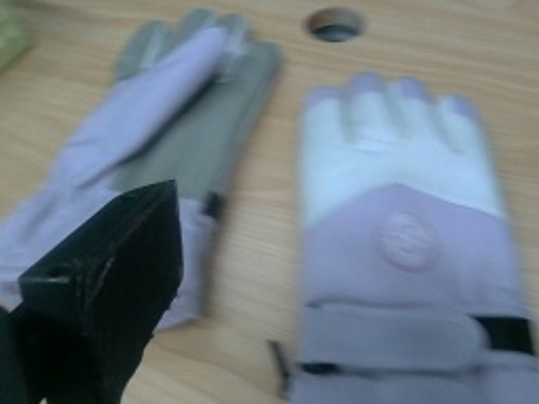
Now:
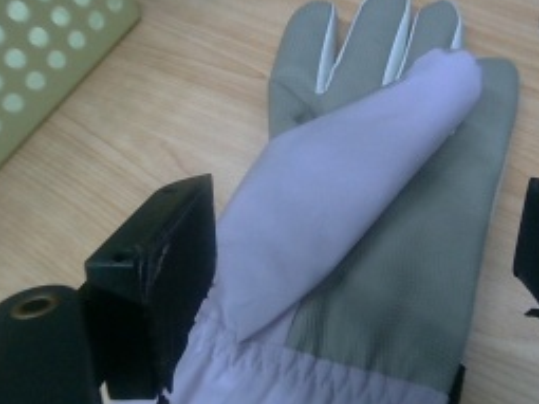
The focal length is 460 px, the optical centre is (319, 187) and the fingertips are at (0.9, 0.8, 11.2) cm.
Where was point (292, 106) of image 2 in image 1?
[125, 75]
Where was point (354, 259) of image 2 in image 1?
[155, 146]
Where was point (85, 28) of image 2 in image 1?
out of view
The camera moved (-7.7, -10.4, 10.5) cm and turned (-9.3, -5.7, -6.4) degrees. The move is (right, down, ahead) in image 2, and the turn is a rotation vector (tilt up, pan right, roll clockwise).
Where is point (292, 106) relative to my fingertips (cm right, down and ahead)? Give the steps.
Match in image 1: (125, 75)
Lens distortion: small
With the camera's turn undone = (125, 75) rotated by (9.3, 5.7, 6.4) degrees = (185, -22)
Disparity in y = -22 - 106 = -128 px
Pixels from centre = -22 - 187 = -209 px
Depth = (focal length * move down - pixels from centre * move ahead) / disparity = (460 * (-10.4) - (-209) * 10.5) / (-128) = (-4784 - (-2194.5)) / (-128) = -2589.5 / (-128) = 20.2 cm
Right of the camera = (x - centre x) * depth / focal length = (292 - 319) * 20.2 / 460 = -1.2 cm
Down from the camera = (y - centre y) * depth / focal length = (106 - 187) * 20.2 / 460 = -3.6 cm
From the fingertips = (right, down, depth) - fingertips = (-1.2, -3.6, 20.2) - (0.9, 0.8, 11.2) = (-2.1, -4.4, 9.0) cm
Between the fingers? no
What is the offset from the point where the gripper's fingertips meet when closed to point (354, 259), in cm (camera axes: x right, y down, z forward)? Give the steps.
Match in image 1: (155, 146)
Lens distortion: small
With the camera's turn undone = (155, 146) rotated by (9.3, 5.7, 6.4) degrees = (210, 56)
Disparity in y = 56 - 259 = -203 px
Pixels from centre = 56 - 187 = -131 px
Depth = (focal length * move down - pixels from centre * move ahead) / disparity = (460 * (-10.4) - (-131) * 10.5) / (-203) = (-4784 - (-1375.5)) / (-203) = -3408.5 / (-203) = 16.8 cm
Right of the camera = (x - centre x) * depth / focal length = (354 - 319) * 16.8 / 460 = 1.3 cm
Down from the camera = (y - centre y) * depth / focal length = (259 - 187) * 16.8 / 460 = 2.6 cm
From the fingertips = (right, down, depth) - fingertips = (1.3, 2.6, 16.8) - (0.9, 0.8, 11.2) = (0.4, 1.8, 5.6) cm
Between the fingers? no
